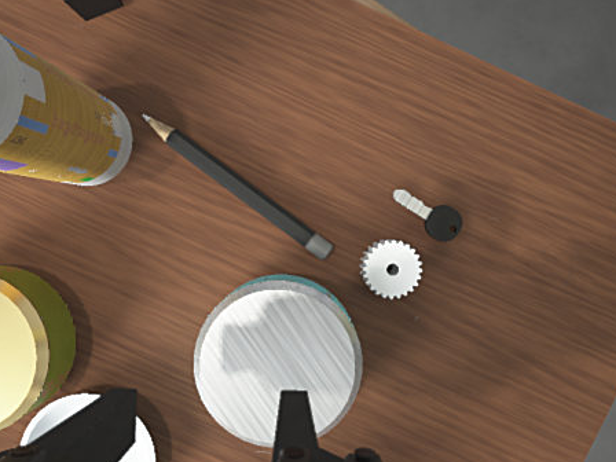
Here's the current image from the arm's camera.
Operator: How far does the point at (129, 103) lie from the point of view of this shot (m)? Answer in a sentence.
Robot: The distance from the camera to the point at (129, 103) comes out to 0.255 m.
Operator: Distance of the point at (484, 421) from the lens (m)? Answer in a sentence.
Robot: Along the camera's viewing axis, the point at (484, 421) is 0.257 m out.
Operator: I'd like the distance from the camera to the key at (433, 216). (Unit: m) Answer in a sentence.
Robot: Relative to the camera, the key at (433, 216) sits at a depth of 0.252 m.
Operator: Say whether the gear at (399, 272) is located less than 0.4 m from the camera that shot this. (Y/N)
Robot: Y
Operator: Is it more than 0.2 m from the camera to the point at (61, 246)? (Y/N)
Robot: Y
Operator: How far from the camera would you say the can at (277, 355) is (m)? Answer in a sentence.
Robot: In this image, the depth of the can at (277, 355) is roughly 0.221 m.
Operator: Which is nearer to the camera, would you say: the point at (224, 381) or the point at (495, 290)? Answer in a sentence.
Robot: In the depth comparison of the point at (224, 381) and the point at (495, 290), the closer one is the point at (224, 381).
